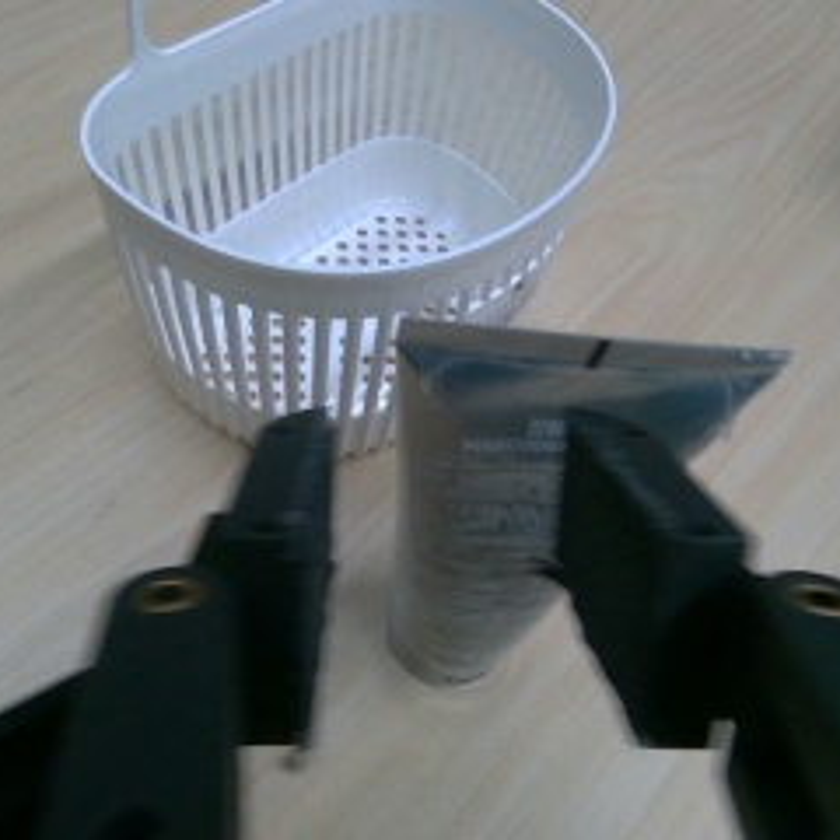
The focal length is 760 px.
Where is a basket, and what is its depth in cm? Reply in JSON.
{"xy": [341, 152], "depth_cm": 30.2}
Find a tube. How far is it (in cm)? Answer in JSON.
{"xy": [491, 379], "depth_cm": 10.3}
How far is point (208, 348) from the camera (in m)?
0.21
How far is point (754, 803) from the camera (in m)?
0.07
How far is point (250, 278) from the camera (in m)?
0.18
